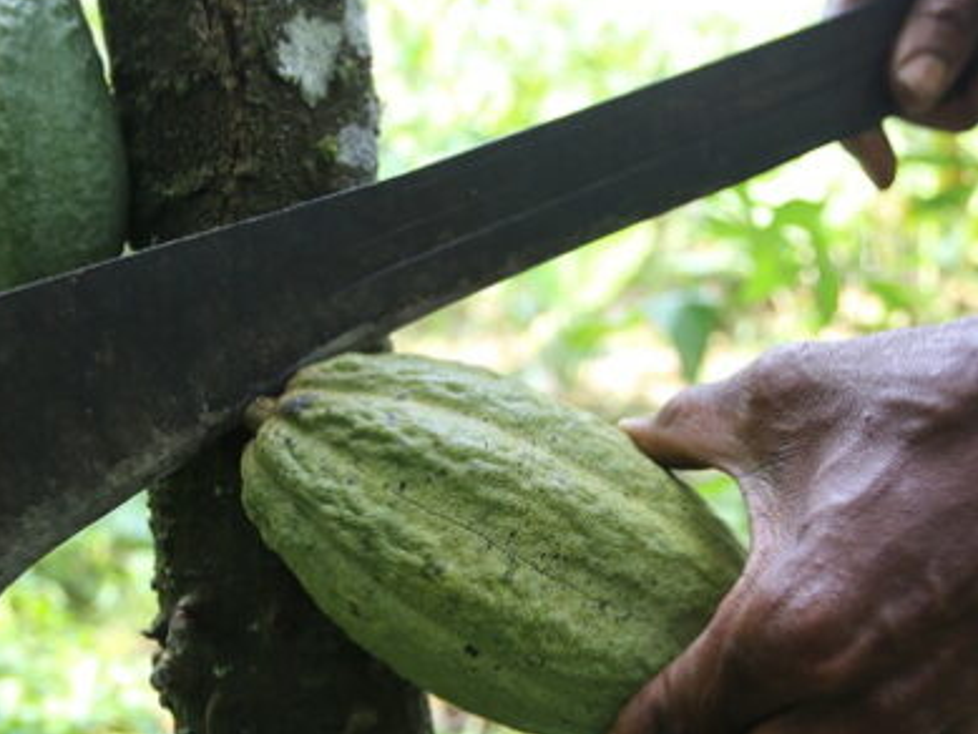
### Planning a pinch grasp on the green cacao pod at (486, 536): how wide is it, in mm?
101

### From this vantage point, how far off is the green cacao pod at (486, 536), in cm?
46.4

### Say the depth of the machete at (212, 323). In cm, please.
48.0

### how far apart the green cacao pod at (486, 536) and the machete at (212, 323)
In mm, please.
116

